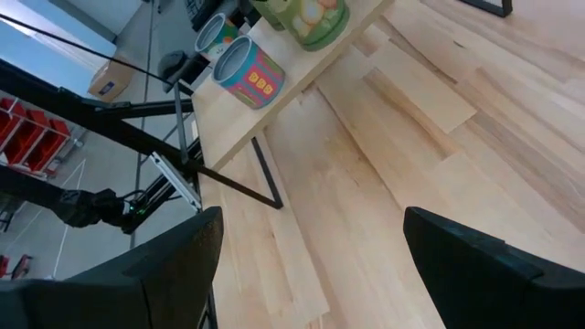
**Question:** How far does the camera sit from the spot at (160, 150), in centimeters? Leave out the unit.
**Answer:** 62.7

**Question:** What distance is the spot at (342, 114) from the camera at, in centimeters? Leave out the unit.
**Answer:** 47.6

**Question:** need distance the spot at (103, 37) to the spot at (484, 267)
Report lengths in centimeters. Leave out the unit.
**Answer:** 622.1

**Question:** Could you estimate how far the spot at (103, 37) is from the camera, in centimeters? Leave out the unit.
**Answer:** 495.1

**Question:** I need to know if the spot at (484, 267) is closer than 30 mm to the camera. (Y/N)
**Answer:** N.

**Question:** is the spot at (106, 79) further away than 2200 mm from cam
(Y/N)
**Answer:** Y.

